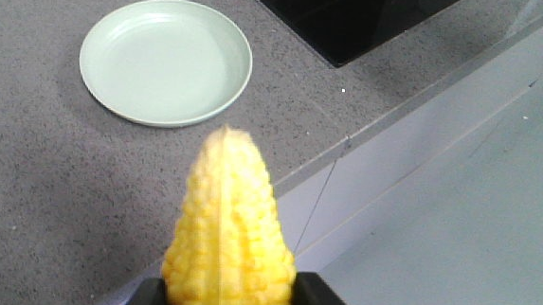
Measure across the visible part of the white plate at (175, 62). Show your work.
Real span ≈ 19.5 cm
Edge pixels: (80, 62), (251, 62)
Span in pixels = 251 - 80 = 171 px
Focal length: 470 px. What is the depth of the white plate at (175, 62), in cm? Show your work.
Distance from the camera = focal length * real span / span in pixels = 470 * 19.5 / 171 = 53.6 cm
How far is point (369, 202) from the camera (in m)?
0.945
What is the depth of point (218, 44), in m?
0.583
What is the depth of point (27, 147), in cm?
49.9
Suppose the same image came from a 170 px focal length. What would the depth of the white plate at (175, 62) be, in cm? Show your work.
Distance from the camera = focal length * real span / span in pixels = 170 * 19.5 / 171 = 19.4 cm
